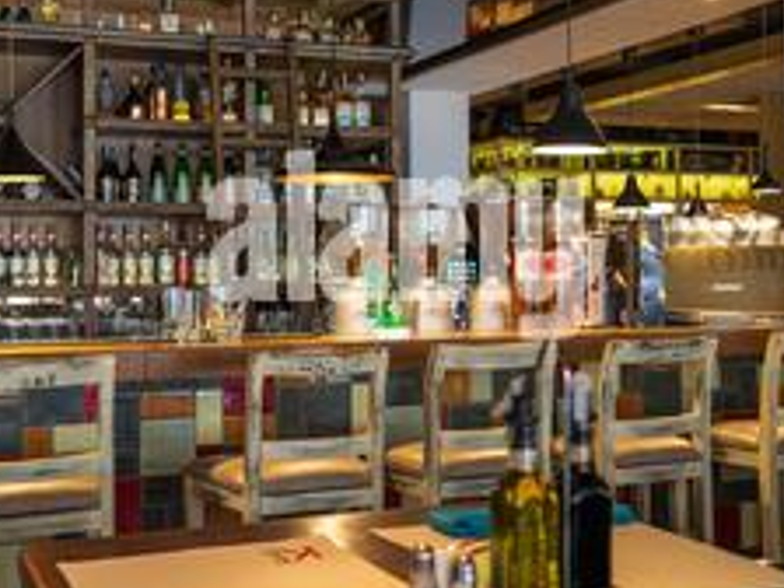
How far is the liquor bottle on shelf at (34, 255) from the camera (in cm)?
626.0
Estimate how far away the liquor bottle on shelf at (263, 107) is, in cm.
677.3
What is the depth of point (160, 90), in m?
6.531
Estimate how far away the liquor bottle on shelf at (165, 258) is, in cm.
648.8
